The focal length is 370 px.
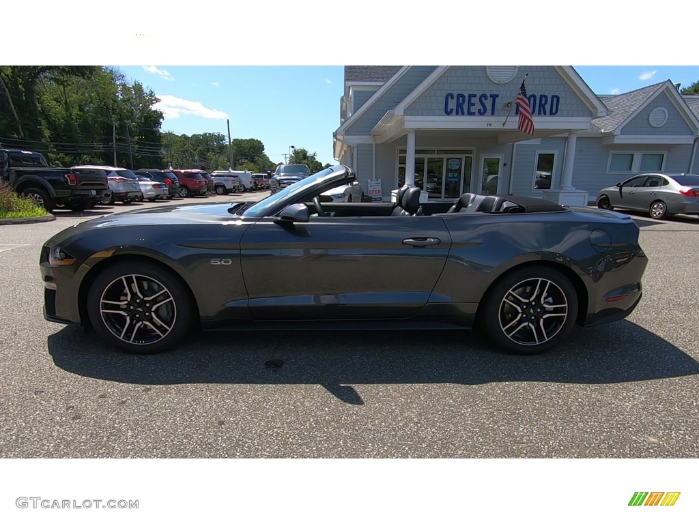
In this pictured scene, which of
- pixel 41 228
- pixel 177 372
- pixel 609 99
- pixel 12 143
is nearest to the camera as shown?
pixel 177 372

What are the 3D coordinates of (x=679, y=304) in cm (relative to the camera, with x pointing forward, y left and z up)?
(411, -366, -47)

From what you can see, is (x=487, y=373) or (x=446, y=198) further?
(x=446, y=198)

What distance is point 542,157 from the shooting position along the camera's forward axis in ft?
54.4

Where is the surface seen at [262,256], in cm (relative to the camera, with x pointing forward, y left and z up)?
(279, 66, 4)

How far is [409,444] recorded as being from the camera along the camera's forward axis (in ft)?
6.60

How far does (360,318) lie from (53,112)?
55013mm

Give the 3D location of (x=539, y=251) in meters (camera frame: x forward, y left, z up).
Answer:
(2.86, -1.47, 0.08)

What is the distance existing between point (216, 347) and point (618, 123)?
65.6 feet

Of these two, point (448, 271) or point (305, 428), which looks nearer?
point (305, 428)

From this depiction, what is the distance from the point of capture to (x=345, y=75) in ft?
58.3

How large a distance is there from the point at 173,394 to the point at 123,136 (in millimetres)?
59716

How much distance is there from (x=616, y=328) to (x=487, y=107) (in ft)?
33.9

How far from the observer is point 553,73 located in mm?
11547

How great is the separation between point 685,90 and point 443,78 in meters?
69.7

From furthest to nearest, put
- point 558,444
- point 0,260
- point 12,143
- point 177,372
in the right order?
point 12,143 → point 0,260 → point 177,372 → point 558,444

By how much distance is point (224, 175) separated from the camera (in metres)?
29.7

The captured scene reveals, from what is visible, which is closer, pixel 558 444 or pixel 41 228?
pixel 558 444

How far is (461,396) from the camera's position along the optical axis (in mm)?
2436

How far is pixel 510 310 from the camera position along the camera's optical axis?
2994 mm

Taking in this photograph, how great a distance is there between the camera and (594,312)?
2979 millimetres

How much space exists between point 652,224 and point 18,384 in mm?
13711

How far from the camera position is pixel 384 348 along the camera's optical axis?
308cm
